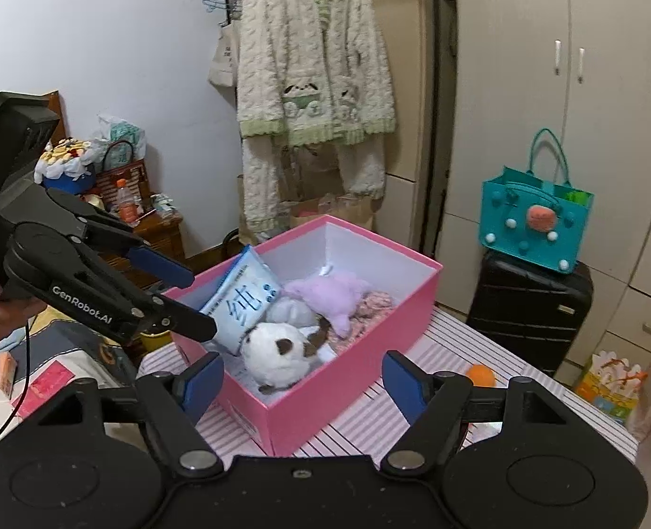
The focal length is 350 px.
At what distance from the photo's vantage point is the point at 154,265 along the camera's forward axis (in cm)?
24.3

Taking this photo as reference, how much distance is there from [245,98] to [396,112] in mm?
595

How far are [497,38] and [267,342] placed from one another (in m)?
1.023

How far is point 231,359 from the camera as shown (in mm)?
427

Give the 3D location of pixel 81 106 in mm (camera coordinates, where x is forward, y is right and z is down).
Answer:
(1010, -923, -627)

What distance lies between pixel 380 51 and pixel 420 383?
119.9 centimetres

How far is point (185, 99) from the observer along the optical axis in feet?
4.333

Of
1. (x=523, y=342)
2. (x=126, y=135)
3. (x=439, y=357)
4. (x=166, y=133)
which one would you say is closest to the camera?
(x=439, y=357)

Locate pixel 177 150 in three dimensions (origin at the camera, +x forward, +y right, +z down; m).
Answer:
(1.400, -0.643, -0.512)

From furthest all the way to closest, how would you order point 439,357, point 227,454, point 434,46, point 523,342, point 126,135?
point 126,135 → point 523,342 → point 434,46 → point 439,357 → point 227,454

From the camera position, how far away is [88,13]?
0.838 metres

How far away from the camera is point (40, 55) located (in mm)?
794

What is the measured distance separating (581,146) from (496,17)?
1.435 feet

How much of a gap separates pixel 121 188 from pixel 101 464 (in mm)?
1203

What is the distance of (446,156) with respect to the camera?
121.3 cm

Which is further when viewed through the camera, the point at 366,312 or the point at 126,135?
the point at 126,135

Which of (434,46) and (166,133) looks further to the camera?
(166,133)

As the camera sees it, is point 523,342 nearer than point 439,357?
No

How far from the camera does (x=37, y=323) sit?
2.483 feet

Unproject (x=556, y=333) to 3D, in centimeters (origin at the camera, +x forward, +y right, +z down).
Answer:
(82.8, 66.1, 18.7)

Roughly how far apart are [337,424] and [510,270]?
723 mm

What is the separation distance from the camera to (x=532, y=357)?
90.2cm

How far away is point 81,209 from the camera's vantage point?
0.683 feet
